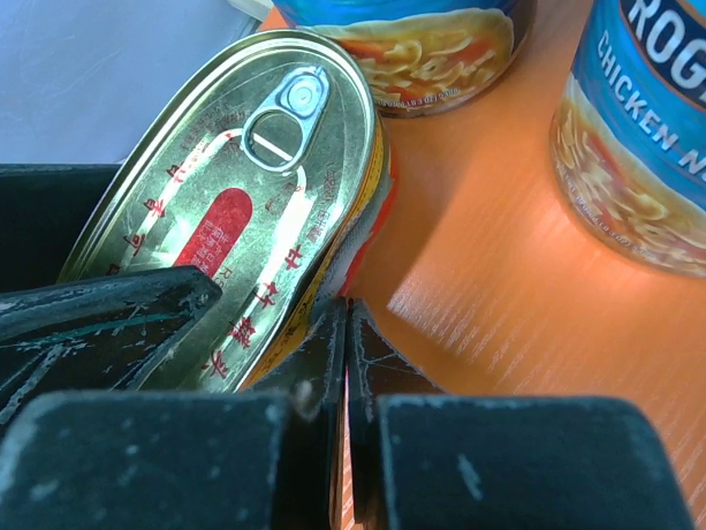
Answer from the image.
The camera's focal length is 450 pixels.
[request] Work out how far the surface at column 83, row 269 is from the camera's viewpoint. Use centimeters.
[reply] about 14 cm
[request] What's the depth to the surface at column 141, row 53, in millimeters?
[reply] about 563 mm
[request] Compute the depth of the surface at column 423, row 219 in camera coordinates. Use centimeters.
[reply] about 16 cm
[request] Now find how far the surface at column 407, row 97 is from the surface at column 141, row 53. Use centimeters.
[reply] about 55 cm
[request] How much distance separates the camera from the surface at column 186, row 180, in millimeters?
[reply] about 134 mm
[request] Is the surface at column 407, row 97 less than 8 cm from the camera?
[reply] no
